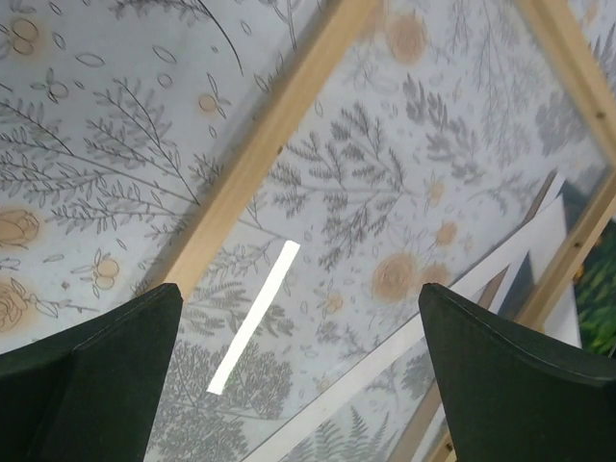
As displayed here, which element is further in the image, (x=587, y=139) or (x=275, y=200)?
(x=587, y=139)

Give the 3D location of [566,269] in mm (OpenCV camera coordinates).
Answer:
(247, 37, 393)

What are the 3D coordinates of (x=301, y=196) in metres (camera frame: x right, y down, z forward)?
(-0.004, -0.020, 0.249)

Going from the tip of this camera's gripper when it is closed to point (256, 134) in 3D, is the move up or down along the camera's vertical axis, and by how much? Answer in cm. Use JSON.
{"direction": "up", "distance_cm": 7.2}

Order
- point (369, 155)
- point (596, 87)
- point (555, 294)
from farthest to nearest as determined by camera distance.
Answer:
point (555, 294) → point (596, 87) → point (369, 155)

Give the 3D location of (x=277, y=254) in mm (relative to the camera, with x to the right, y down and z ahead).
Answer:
(-18, 14, 253)

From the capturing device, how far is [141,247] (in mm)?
213

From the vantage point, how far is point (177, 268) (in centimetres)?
22.1

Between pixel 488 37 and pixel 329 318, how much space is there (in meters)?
0.221

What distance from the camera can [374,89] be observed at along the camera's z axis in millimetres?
252

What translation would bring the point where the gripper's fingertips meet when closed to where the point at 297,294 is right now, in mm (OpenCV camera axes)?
(-4, 20, 119)

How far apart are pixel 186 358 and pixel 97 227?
0.093m

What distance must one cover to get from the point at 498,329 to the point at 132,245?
0.582ft

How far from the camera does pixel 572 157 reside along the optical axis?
0.364 meters

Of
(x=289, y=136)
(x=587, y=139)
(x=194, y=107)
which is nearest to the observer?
(x=194, y=107)

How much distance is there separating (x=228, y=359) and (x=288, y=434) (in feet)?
0.289

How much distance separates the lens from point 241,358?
0.262 metres

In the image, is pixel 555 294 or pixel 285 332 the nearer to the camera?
pixel 285 332

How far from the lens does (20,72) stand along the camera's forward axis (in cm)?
17.1

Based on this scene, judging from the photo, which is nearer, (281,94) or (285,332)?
(281,94)

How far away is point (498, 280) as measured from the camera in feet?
1.191

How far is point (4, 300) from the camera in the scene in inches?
7.53

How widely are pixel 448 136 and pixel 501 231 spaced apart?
0.110 m

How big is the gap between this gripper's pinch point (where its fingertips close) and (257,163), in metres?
0.098

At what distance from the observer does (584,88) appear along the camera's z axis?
330 millimetres

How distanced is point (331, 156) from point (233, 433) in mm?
194

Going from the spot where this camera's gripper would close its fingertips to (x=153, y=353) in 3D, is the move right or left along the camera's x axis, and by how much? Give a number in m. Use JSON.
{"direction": "left", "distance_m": 0.043}
